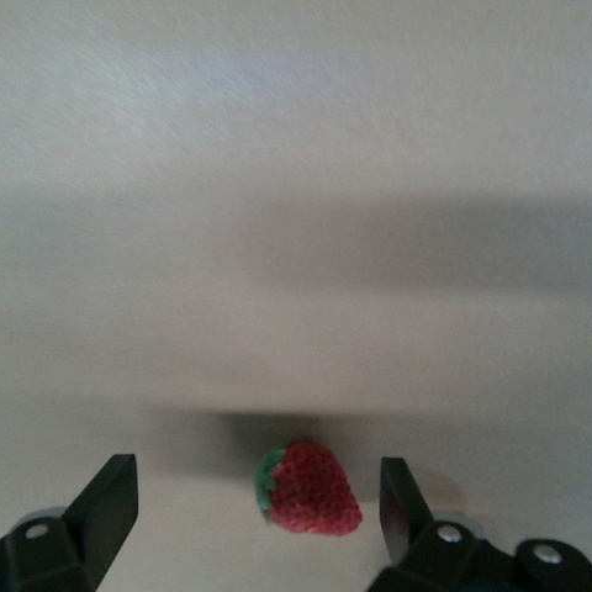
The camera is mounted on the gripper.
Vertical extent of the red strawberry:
3 cm
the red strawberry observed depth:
16 cm
